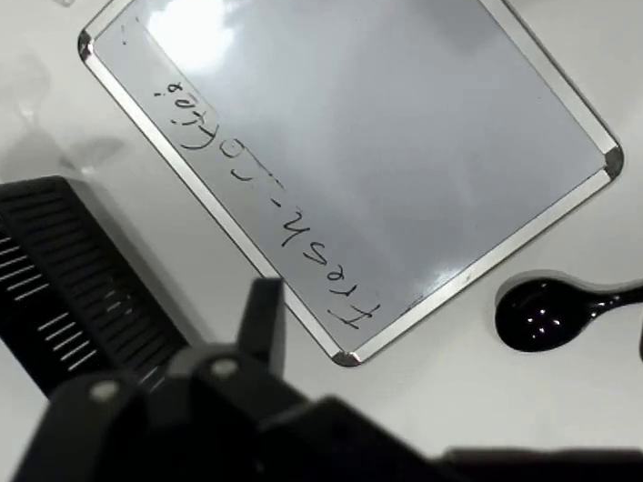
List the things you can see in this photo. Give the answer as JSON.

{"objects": ["whiteboard with handwriting", "black spoon or ladle", "black slotted rack or tray", "black gripper", "white table surface"]}

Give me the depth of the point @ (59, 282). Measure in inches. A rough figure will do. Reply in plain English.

It's about 19 inches away.

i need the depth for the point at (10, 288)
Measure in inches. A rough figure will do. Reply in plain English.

Maybe 21 inches.

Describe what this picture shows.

A small framed whiteboard with handwriting lies on a white surface between a black slotted item and a shiny black spoon or ladle, with a dark gripper in the foreground.

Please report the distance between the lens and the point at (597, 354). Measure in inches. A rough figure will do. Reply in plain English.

Looks like 21 inches.

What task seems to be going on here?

Unclear; possibly handling tabletop items

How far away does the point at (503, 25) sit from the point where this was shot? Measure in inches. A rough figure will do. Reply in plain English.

About 19 inches from the camera.

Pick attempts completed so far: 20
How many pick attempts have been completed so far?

So far, 20 pick attempts have been completed.

